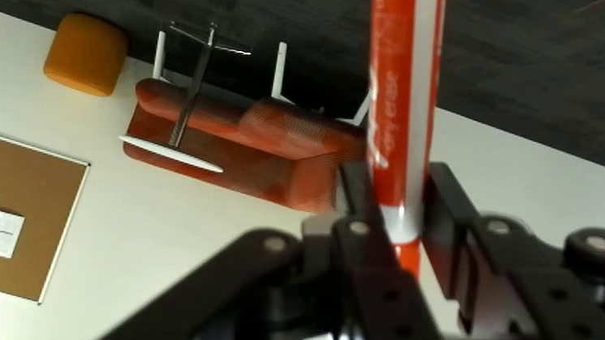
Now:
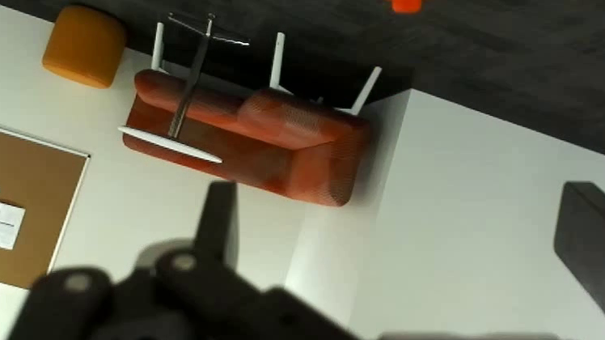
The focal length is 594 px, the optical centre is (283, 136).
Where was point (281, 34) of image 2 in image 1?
[283, 44]
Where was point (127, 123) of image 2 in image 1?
[128, 132]
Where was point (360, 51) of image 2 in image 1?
[361, 61]
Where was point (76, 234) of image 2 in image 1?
[75, 243]
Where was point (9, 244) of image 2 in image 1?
[8, 253]
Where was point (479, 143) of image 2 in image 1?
[480, 154]
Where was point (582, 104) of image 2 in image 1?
[585, 115]
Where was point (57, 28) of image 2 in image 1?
[58, 37]
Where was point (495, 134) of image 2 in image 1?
[497, 146]
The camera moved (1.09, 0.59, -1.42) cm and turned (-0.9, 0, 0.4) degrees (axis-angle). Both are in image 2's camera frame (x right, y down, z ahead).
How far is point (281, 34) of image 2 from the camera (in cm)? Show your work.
In image 1: (283, 44)
Lens distortion: small
With the camera's turn undone = (283, 44) rotated by (0.9, 0, -0.4) degrees = (282, 34)
Shift in x = 282 - 281 = 1 px, too small to triangulate
Depth by eye ≈ 371.3 cm
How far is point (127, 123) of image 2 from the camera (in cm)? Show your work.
In image 1: (128, 132)
Lens distortion: small
With the camera's turn undone = (128, 132) rotated by (0.9, 0, -0.4) degrees = (128, 124)
Shift in x = 128 - 127 = 1 px, too small to triangulate
Depth by eye ≈ 487.1 cm
